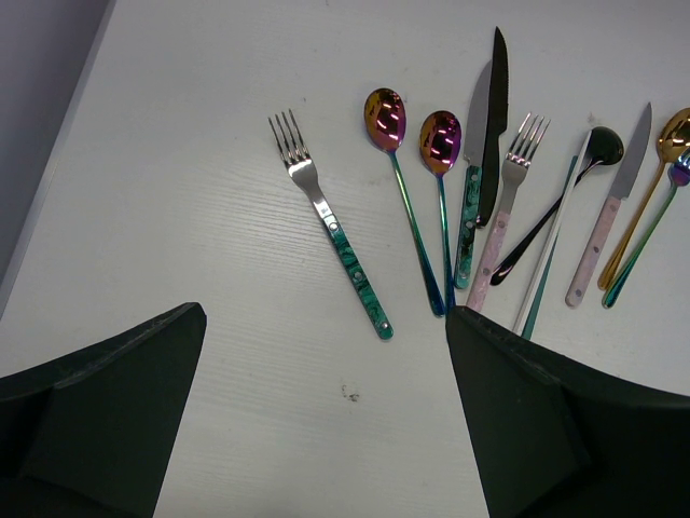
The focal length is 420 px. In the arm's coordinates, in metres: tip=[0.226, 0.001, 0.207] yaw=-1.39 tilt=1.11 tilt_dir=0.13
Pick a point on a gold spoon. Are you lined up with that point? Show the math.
Gold spoon: at (674, 140)
Going straight down, the gripper lands at: (308, 342)
Gap right in the image ≈ 0.347 m
Gap up in the image ≈ 0.194 m
Image right, in the arm's axes = (cos(yaw), sin(yaw)) = (cos(-1.39), sin(-1.39)) = (0.180, -0.984)
Image up, in the arm's axes = (-sin(yaw), cos(yaw)) = (0.984, 0.180)
Move = gap right * image right + gap up * image up = 0.347 * (0.180, -0.984) + 0.194 * (0.984, 0.180) = (0.253, -0.307) m
New position = tip + move = (0.226, 0.001) + (0.253, -0.307) = (0.479, -0.306) m
Distance to move = sqrt(0.253^2 + (-0.307)^2) = 0.398 m
Lined up (within 0.02 m)? 0.398 >= 0.02, so no
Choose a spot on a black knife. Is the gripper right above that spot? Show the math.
Black knife: at (497, 124)
Going straight down, the gripper lands at: (308, 342)
Gap right in the image ≈ 0.173 m
Gap up in the image ≈ 0.204 m
Image right, in the arm's axes = (cos(yaw), sin(yaw)) = (cos(-1.39), sin(-1.39)) = (0.180, -0.984)
Image up, in the arm's axes = (-sin(yaw), cos(yaw)) = (0.984, 0.180)
Move = gap right * image right + gap up * image up = 0.173 * (0.180, -0.984) + 0.204 * (0.984, 0.180) = (0.232, -0.134) m
New position = tip + move = (0.226, 0.001) + (0.232, -0.134) = (0.458, -0.133) m
Distance to move = sqrt(0.232^2 + (-0.134)^2) = 0.268 m
Lined up (within 0.02 m)? 0.268 >= 0.02, so no
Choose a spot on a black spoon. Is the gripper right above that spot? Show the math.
Black spoon: at (605, 150)
Going straight down, the gripper lands at: (308, 342)
Gap right in the image ≈ 0.275 m
Gap up in the image ≈ 0.181 m
Image right, in the arm's axes = (cos(yaw), sin(yaw)) = (cos(-1.39), sin(-1.39)) = (0.180, -0.984)
Image up, in the arm's axes = (-sin(yaw), cos(yaw)) = (0.984, 0.180)
Move = gap right * image right + gap up * image up = 0.275 * (0.180, -0.984) + 0.181 * (0.984, 0.180) = (0.228, -0.238) m
New position = tip + move = (0.226, 0.001) + (0.228, -0.238) = (0.454, -0.237) m
Distance to move = sqrt(0.228^2 + (-0.238)^2) = 0.330 m
Lined up (within 0.02 m)? 0.330 >= 0.02, so no
